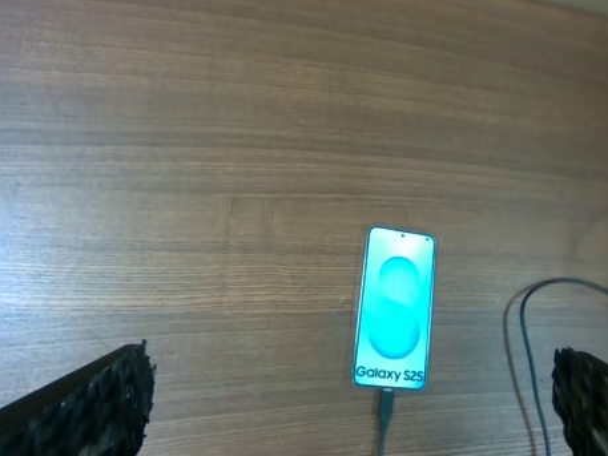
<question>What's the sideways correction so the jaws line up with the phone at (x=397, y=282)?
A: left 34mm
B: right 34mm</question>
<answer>B</answer>
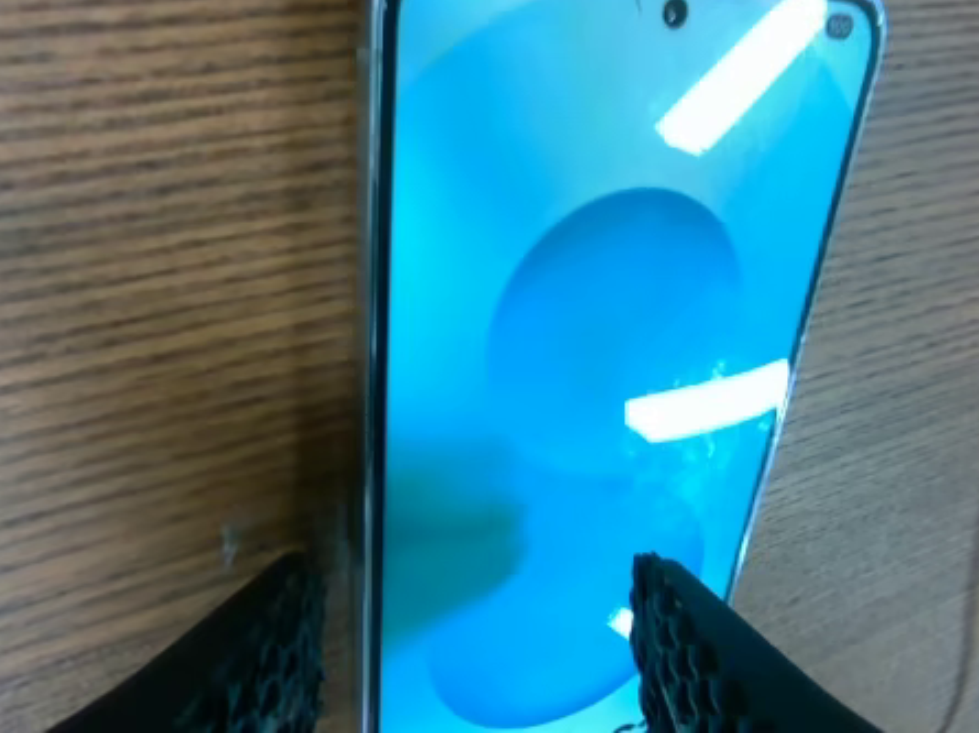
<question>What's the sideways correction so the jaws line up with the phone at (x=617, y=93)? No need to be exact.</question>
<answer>Right 16mm</answer>
